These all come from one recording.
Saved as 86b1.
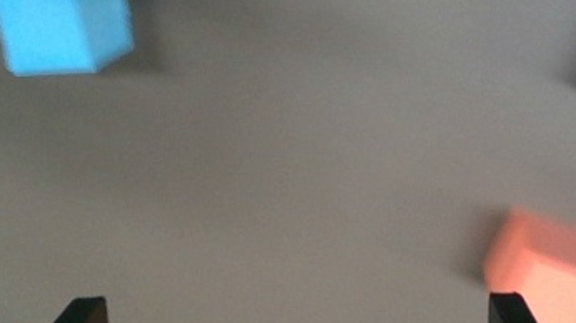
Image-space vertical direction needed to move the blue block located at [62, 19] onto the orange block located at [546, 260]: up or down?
down
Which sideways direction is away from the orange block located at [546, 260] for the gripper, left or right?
left
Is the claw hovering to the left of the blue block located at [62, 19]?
No
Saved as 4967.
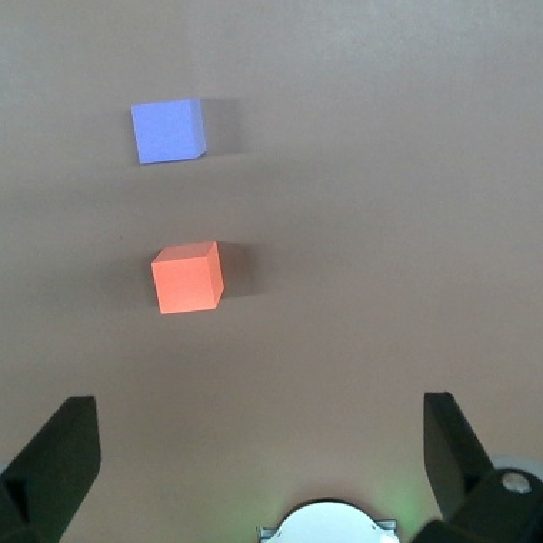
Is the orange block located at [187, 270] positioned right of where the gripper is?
No
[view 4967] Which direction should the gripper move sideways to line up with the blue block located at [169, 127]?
left
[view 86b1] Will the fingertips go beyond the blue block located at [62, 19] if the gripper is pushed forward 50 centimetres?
Yes
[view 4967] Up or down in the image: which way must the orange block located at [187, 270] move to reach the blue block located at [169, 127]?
up
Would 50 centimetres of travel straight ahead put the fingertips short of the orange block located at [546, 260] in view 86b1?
No
